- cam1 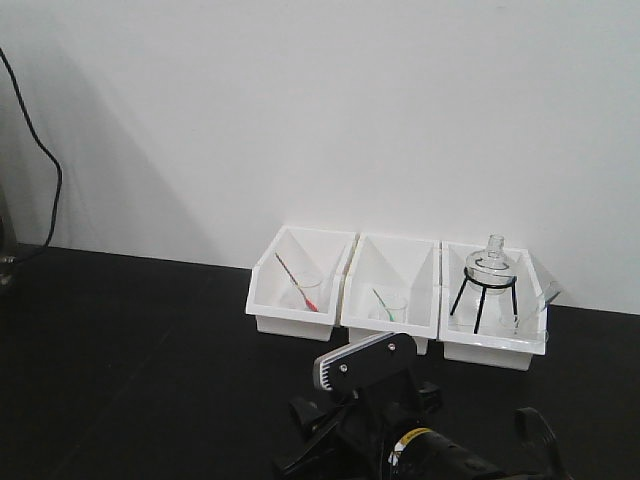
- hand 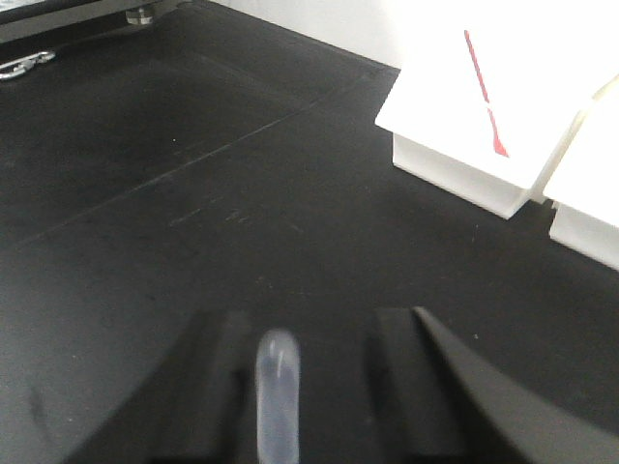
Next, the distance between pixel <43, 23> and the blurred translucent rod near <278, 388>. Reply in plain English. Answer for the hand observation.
About 63.4 centimeters.
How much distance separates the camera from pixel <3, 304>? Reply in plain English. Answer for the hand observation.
About 36.3 centimeters.
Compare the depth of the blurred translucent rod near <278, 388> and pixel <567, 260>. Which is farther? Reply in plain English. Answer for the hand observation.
Pixel <567, 260> is the farther one.
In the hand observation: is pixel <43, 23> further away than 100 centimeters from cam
no
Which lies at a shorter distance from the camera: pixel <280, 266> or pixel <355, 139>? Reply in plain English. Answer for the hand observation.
Should be pixel <280, 266>.
